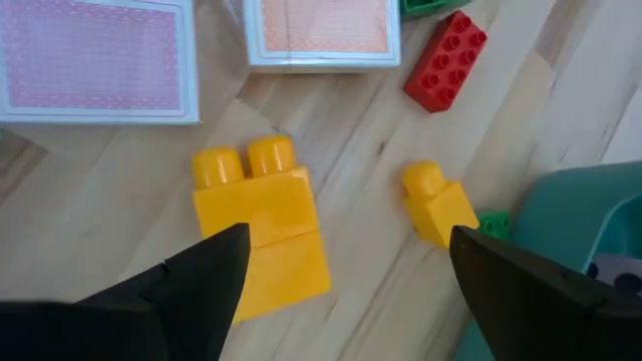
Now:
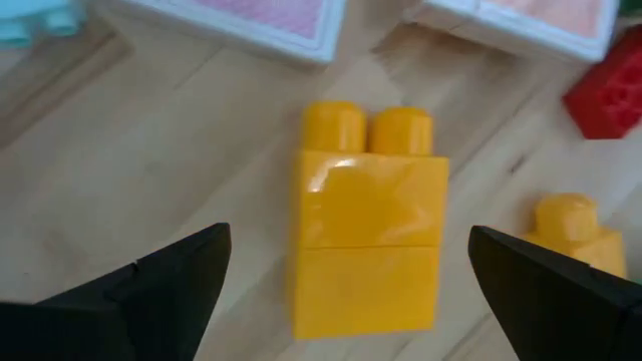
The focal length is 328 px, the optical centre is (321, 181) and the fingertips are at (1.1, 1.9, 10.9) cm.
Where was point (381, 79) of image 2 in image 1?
[251, 115]
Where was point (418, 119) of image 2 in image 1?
[278, 144]
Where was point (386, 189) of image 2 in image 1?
[264, 201]
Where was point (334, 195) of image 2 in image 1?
[226, 216]
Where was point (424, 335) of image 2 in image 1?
[345, 292]
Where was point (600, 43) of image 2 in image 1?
[396, 53]
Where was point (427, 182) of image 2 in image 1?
[294, 188]
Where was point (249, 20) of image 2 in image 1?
[127, 108]
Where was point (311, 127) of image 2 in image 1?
[198, 173]
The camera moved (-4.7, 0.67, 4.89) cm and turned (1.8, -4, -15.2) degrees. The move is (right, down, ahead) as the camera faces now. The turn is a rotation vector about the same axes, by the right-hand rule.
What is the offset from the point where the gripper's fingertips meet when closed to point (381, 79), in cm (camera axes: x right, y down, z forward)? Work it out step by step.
Same point in image 1: (251, 115)
Lens distortion: small
With the camera's turn undone = (251, 115) rotated by (-1.8, 4, 15.2) degrees = (293, 113)
Parallax in x = 293 - 381 = -88 px
Pixels from centre = 293 - 321 = -28 px
Depth = (focal length * move right - pixels from centre * move ahead) / parallax = (328 * (-4.7) - (-28) * 4.89) / (-88) = (-1541.6 - (-136.92)) / (-88) = -1404.68 / (-88) = 16.0 cm
Right of the camera = (x - centre x) * depth / focal length = (381 - 321) * 16.0 / 328 = 2.9 cm
Down from the camera = (y - centre y) * depth / focal length = (79 - 181) * 16.0 / 328 = -5.0 cm
Offset = (right, down, depth) - fingertips = (2.9, -5.0, 16.0) - (1.1, 1.9, 10.9) = (1.8, -6.9, 5.1) cm
Is that point where the fingertips would close? no
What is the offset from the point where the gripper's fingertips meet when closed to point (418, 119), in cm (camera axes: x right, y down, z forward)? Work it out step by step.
Same point in image 1: (278, 144)
Lens distortion: small
With the camera's turn undone = (278, 144) rotated by (-1.8, 4, 15.2) degrees = (311, 148)
Parallax in x = 311 - 418 = -107 px
Pixels from centre = 311 - 321 = -10 px
Depth = (focal length * move right - pixels from centre * move ahead) / parallax = (328 * (-4.7) - (-10) * 4.89) / (-107) = (-1541.6 - (-48.9)) / (-107) = -1492.7 / (-107) = 14.0 cm
Right of the camera = (x - centre x) * depth / focal length = (418 - 321) * 14.0 / 328 = 4.1 cm
Down from the camera = (y - centre y) * depth / focal length = (119 - 181) * 14.0 / 328 = -2.6 cm
Offset = (right, down, depth) - fingertips = (4.1, -2.6, 14.0) - (1.1, 1.9, 10.9) = (3.0, -4.5, 3.1) cm
Is that point where the fingertips would close? no
